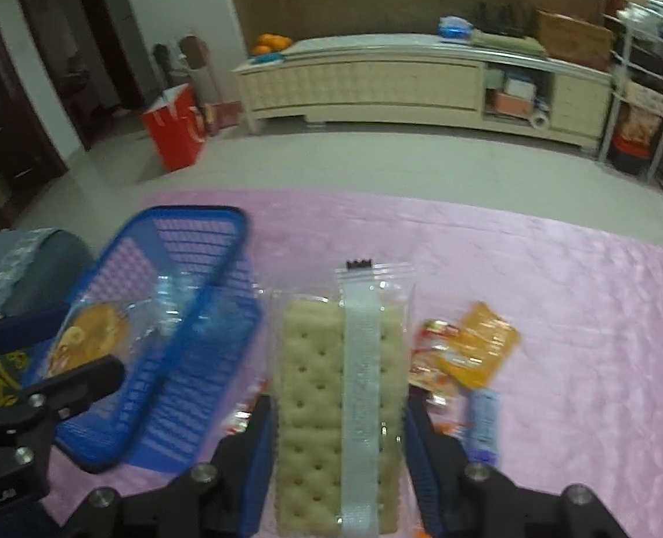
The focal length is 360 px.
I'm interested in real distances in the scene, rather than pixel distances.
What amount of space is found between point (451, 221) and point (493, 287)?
0.395ft

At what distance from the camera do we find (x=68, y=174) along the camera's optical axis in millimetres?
2242

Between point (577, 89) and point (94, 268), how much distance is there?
1.695 meters

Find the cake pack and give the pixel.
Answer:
(94, 337)

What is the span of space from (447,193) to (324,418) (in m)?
1.213

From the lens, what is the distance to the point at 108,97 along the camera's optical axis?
3050 mm

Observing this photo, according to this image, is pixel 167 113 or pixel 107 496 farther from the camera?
pixel 167 113

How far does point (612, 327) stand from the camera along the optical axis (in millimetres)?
313

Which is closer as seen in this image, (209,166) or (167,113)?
(167,113)

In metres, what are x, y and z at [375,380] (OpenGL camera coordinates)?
(0.014, -0.034, -0.105)

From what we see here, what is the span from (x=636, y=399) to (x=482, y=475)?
1.142ft

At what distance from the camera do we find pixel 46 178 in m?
2.286

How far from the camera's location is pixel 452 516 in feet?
0.197

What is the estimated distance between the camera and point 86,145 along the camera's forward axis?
8.147 ft

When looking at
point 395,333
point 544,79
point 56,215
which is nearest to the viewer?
point 395,333

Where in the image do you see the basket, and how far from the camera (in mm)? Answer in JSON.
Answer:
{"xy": [187, 326], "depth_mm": 250}

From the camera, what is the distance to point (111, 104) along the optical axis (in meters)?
3.139

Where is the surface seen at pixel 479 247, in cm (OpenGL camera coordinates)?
(18.5, 3.1, -42.2)

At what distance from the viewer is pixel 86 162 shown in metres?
2.284
